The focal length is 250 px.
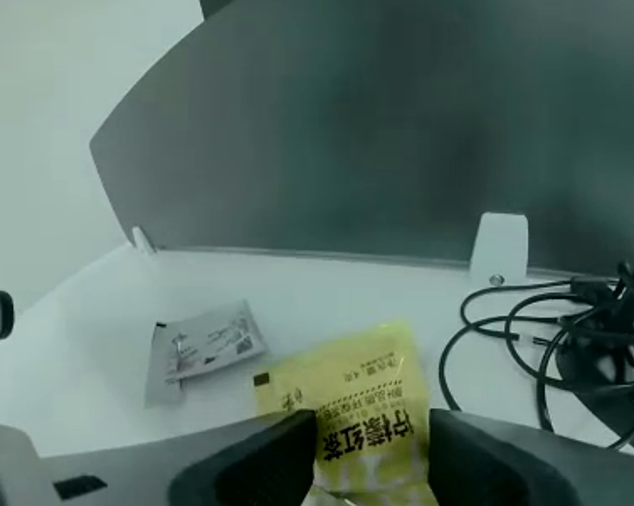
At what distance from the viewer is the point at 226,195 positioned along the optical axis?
11.26 inches

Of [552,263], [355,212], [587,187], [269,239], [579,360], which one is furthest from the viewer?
[269,239]

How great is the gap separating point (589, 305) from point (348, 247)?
0.195m

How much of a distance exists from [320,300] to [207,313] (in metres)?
0.099

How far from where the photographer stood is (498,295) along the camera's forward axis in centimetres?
14.5

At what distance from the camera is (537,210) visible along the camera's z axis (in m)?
0.129

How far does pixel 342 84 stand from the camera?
16.6 cm

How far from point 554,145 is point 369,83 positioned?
12.5 centimetres

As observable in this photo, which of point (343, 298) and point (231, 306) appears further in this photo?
point (231, 306)

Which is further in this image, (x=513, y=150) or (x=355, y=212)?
(x=355, y=212)

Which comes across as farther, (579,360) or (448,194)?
(448,194)

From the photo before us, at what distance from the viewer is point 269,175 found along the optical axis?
240 millimetres

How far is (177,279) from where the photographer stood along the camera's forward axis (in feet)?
0.971

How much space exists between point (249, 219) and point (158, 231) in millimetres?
237

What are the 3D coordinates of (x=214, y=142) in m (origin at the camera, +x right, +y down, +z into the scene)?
(-0.108, -0.114, 0.256)

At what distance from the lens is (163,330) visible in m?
0.206

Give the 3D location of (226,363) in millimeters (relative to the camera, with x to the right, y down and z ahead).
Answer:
(-59, 67, 149)

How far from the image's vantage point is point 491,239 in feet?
0.488

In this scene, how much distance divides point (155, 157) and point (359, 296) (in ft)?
1.087

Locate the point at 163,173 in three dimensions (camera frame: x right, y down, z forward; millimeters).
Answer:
(-209, -109, 332)

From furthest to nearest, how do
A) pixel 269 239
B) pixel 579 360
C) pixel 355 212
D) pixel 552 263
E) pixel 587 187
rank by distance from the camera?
pixel 269 239
pixel 355 212
pixel 552 263
pixel 587 187
pixel 579 360

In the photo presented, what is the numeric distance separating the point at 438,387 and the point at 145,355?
214 millimetres

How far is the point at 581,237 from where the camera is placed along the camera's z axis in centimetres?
11.6
